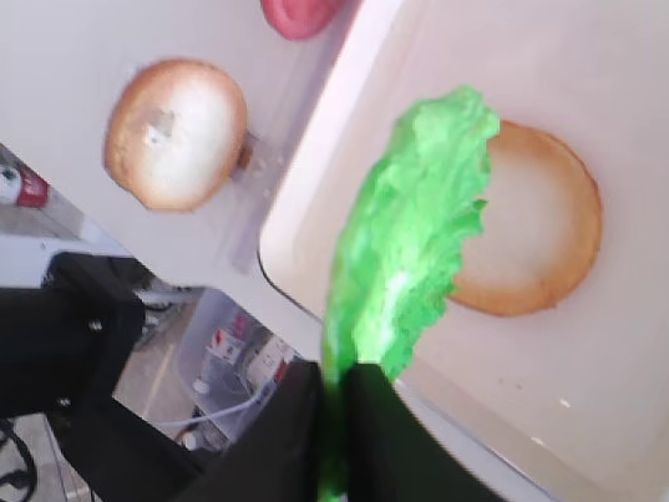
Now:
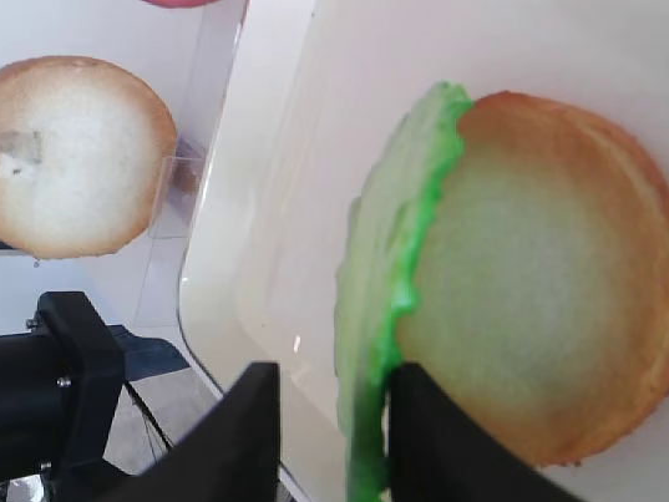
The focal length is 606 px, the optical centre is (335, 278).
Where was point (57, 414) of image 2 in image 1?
[83, 355]
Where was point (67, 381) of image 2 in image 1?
[99, 326]
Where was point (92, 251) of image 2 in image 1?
[181, 207]
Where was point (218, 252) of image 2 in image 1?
[290, 211]
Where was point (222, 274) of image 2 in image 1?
[289, 228]
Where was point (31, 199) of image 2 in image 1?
[157, 163]
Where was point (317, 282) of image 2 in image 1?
hidden
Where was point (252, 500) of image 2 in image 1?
on the gripper
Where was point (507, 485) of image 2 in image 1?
on the gripper
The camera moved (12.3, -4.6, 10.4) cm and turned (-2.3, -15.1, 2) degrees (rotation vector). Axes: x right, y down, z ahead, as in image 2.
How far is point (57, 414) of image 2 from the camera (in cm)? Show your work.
Same point in image 1: (83, 355)
Lens distortion: small
Without the rotation = (83, 355) rotated by (2.3, 15.1, -2) degrees = (258, 331)
Shift in x = 258 - 57 = 201 px
Pixels from centre = 258 - 335 = -77 px
Depth = (focal length × move right - pixels from centre × move ahead) / shift = (606 × 12.3 - (-77) × 10.4) / 201 = (7453.8 - (-800.8)) / 201 = 8254.6 / 201 = 41.1 cm
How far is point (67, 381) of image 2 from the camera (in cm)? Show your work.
Same point in image 1: (99, 326)
Lens distortion: small
Without the rotation = (99, 326) rotated by (2.3, 15.1, -2) degrees = (271, 304)
Shift in x = 271 - 67 = 204 px
Pixels from centre = 271 - 335 = -64 px
Depth = (focal length × move right - pixels from centre × move ahead) / shift = (606 × 12.3 - (-64) × 10.4) / 204 = (7453.8 - (-665.6)) / 204 = 8119.4 / 204 = 39.8 cm
